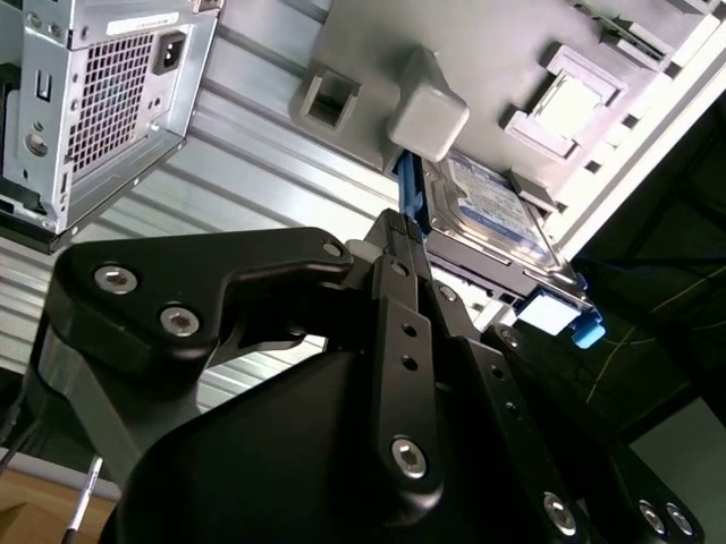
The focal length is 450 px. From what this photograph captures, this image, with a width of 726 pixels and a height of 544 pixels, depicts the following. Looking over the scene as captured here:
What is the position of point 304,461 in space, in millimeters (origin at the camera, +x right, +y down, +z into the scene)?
(-8, 28, 65)

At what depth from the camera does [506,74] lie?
12.31 inches

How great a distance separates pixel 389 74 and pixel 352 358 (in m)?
0.279

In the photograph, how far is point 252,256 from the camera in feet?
0.315

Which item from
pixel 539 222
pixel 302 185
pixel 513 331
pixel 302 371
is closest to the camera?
pixel 302 371

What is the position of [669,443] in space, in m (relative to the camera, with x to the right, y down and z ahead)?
(1.107, 0.626, 1.592)

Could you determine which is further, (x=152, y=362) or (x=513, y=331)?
(x=513, y=331)

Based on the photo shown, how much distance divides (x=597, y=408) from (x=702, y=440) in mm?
320

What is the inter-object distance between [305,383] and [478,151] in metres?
0.303

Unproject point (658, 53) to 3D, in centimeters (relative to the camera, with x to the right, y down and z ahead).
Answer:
(18.8, -13.7, 28.0)

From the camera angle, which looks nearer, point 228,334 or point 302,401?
point 302,401

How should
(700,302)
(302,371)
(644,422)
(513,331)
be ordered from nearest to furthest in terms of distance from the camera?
1. (302,371)
2. (513,331)
3. (700,302)
4. (644,422)

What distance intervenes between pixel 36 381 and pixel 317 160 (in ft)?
0.996

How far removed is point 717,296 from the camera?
53.63 inches

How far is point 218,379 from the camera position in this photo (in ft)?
1.693

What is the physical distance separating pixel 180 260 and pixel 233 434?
0.037 metres

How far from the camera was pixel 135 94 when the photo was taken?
267 mm

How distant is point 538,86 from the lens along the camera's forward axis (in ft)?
1.034

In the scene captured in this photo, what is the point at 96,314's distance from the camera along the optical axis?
0.221ft

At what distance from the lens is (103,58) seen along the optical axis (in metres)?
0.216

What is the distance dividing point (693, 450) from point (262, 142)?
5.949 feet

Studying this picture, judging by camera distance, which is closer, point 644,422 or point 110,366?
point 110,366

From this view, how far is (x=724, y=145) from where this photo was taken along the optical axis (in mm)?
1111
